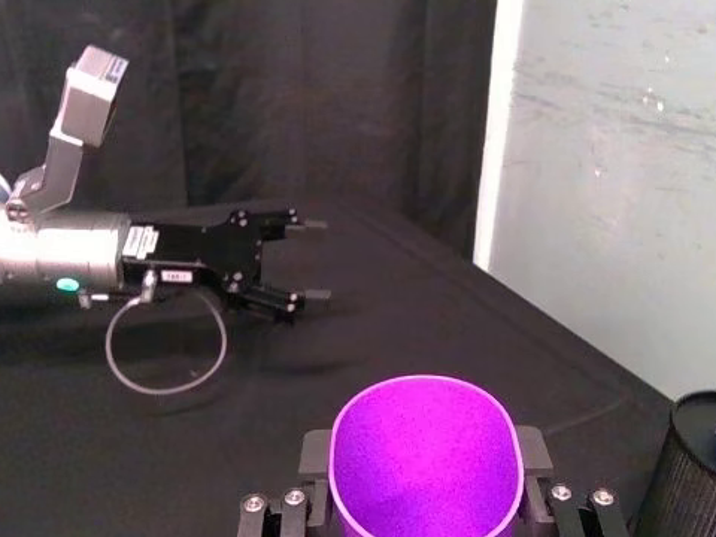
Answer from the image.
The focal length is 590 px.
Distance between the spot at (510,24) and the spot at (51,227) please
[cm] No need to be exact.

around 85 cm

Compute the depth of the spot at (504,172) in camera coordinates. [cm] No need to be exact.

around 109 cm

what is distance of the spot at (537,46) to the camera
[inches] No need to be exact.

around 38 in

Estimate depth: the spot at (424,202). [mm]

around 1044 mm

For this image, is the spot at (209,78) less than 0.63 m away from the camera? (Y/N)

N

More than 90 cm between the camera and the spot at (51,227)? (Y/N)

N

